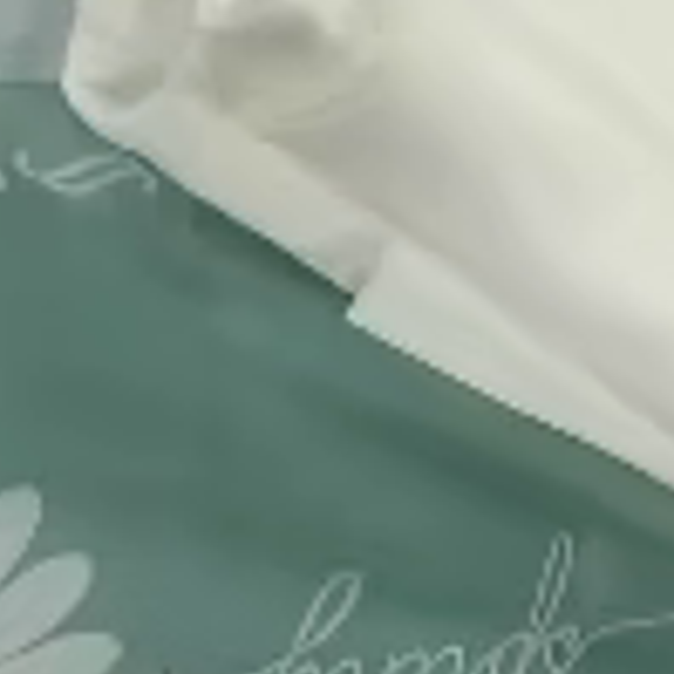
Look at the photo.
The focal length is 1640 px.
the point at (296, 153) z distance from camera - 0.368m
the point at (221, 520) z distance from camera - 0.362m
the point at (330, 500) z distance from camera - 0.377m
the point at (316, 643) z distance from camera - 0.375m
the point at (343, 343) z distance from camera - 0.381m
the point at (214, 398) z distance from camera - 0.362m
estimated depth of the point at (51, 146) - 0.343m
